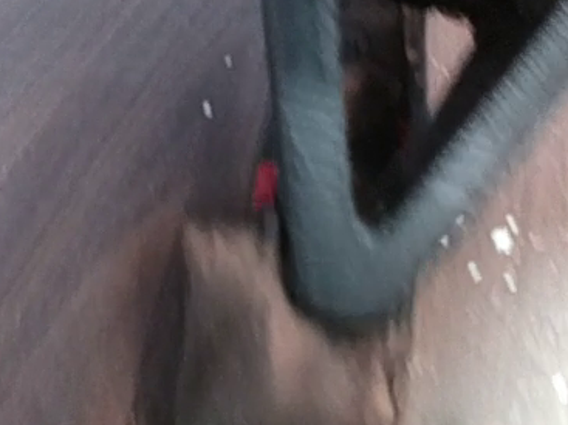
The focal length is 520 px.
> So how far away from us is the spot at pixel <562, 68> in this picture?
The camera is 6.6 cm from the spot at pixel <562, 68>.
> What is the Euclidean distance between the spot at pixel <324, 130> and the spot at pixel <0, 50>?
~16.3 cm
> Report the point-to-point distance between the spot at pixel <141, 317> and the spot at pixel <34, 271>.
They're about 3.4 cm apart.
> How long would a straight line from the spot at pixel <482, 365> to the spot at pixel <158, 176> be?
Straight line: 9.5 cm.
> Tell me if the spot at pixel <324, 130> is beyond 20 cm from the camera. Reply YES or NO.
NO
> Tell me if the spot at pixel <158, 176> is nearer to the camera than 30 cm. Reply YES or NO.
YES
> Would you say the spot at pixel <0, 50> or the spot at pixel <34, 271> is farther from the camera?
Looks like the spot at pixel <0, 50>.
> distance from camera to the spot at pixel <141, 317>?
Roughly 11.8 cm from the viewpoint.
